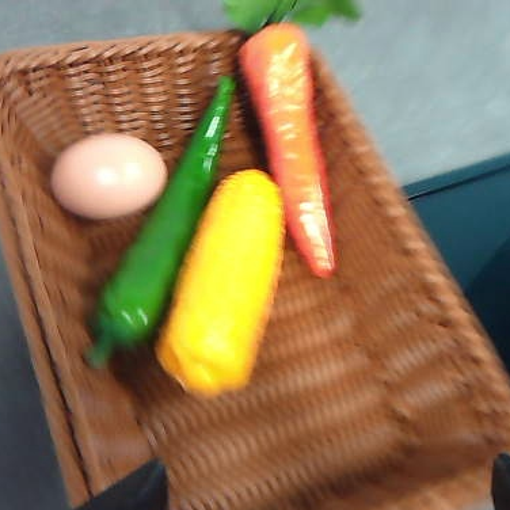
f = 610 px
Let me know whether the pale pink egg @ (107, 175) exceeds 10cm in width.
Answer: no
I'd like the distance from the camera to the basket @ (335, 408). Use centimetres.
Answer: around 33.2cm
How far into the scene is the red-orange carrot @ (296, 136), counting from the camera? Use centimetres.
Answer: around 35.0cm
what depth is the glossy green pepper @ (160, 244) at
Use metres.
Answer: around 0.320m
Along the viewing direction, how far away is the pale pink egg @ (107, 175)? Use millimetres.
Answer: around 325mm
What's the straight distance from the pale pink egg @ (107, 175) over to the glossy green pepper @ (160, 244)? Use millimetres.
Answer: around 47mm
